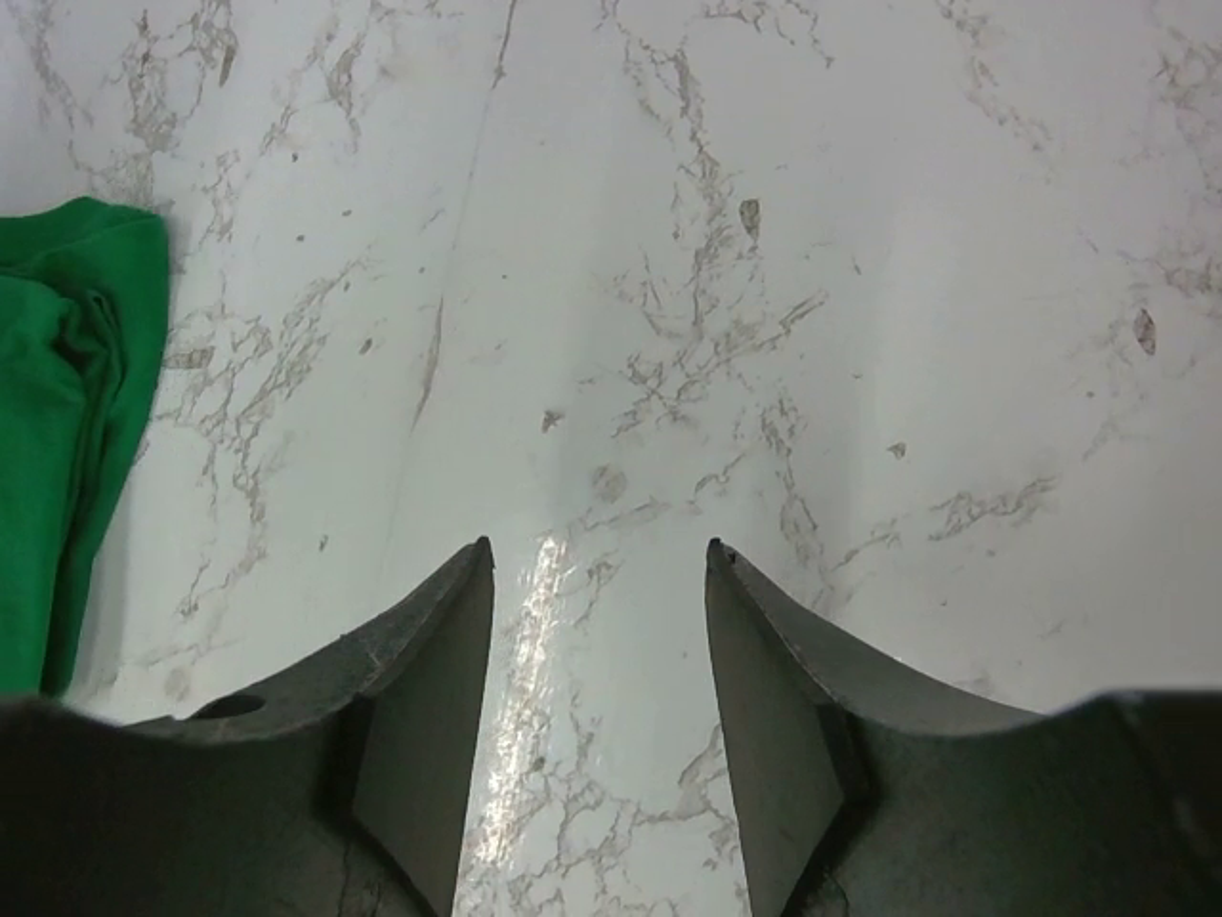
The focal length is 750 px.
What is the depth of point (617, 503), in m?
0.261
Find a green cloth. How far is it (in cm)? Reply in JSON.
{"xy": [86, 262], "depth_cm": 30.5}
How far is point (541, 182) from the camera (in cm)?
28.5
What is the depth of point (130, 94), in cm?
34.6
